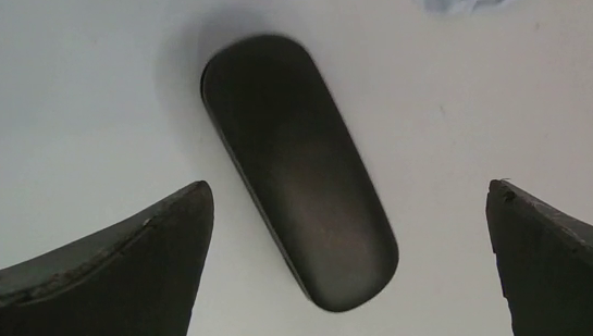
Q1. What is the distance between the camera and the spot at (382, 334), in mm? Format: JSON
A1. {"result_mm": 312}

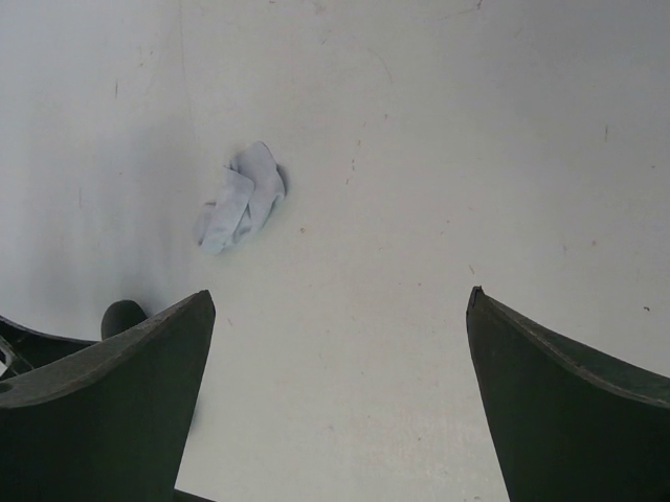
Q2. What is the distance between the camera and the spot at (274, 204), in mm? Format: JSON
A2. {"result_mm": 395}

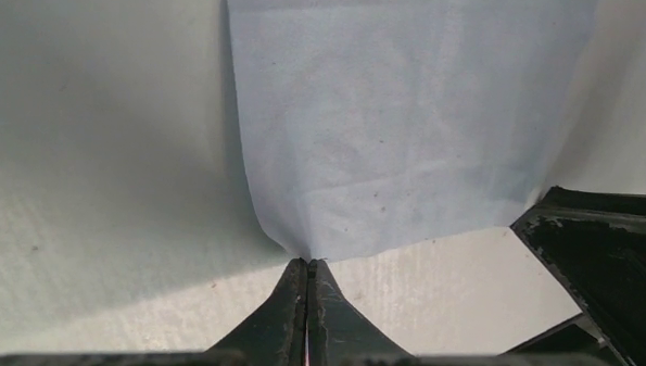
Q3. What is the distance between the camera and the spot at (41, 348), in mm? Format: JSON
A3. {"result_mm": 127}

